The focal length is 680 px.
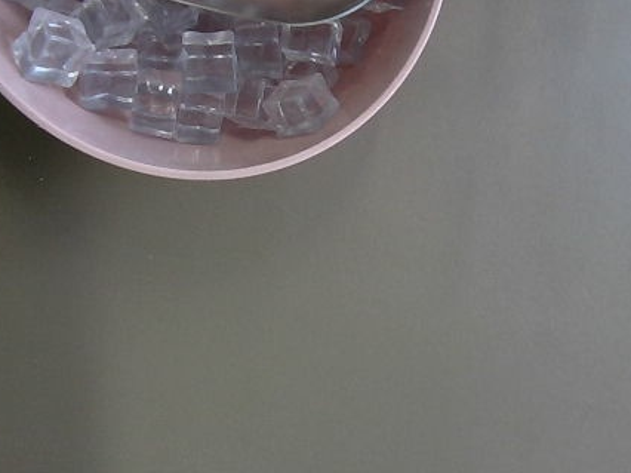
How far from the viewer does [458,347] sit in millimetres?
403

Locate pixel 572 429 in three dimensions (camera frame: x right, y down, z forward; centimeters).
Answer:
(15.7, 11.8, 42.0)

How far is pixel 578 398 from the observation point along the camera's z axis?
419mm

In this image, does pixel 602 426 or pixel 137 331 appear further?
pixel 602 426

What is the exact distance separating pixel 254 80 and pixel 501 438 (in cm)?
25.7

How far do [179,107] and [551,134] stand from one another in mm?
219

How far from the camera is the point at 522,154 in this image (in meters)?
0.40

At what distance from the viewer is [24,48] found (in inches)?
11.22

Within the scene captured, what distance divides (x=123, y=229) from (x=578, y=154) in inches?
10.45

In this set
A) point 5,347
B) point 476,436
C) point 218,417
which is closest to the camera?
point 5,347

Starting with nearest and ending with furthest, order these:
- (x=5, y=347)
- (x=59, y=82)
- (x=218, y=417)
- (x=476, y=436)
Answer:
(x=59, y=82), (x=5, y=347), (x=218, y=417), (x=476, y=436)

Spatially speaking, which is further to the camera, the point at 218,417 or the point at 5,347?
the point at 218,417

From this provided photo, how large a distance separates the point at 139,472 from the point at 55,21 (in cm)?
23.5

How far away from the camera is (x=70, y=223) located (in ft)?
1.18

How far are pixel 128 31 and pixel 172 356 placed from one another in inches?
6.72

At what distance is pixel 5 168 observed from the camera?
13.78 inches

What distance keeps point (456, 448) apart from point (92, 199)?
0.824 feet

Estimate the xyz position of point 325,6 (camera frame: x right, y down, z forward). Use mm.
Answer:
(4, -97, 285)

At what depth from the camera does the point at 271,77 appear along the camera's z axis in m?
0.32

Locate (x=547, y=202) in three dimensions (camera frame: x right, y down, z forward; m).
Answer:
(0.138, -0.020, 0.404)

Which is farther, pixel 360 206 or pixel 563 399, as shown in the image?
pixel 563 399

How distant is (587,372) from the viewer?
0.42 m

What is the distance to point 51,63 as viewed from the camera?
0.29m
